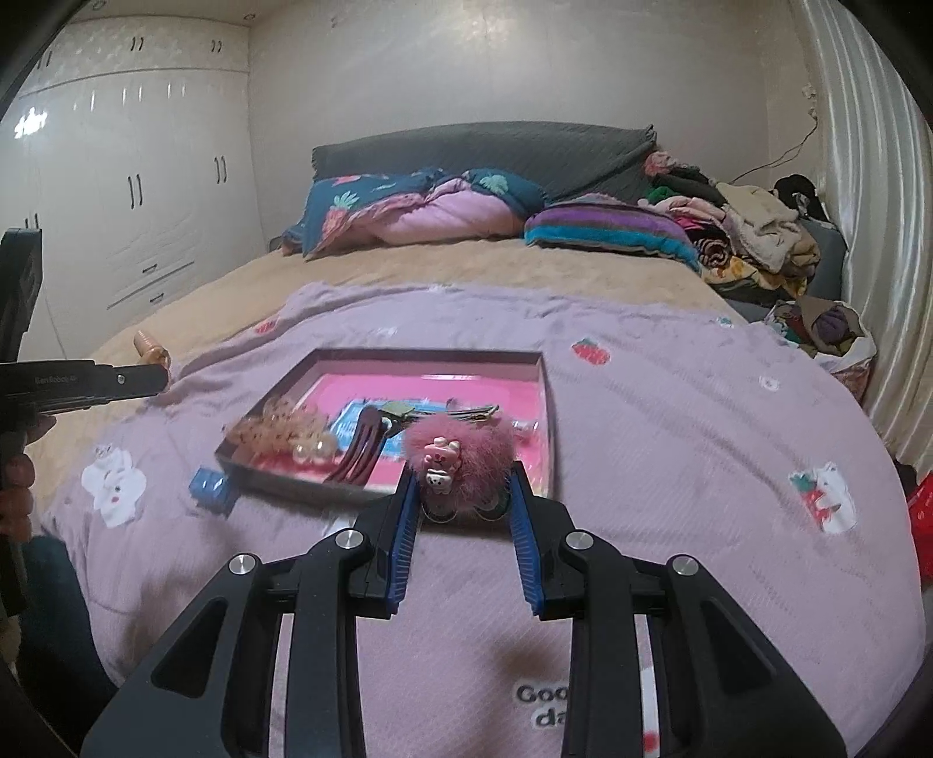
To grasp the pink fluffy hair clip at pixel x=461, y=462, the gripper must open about 0.031m.
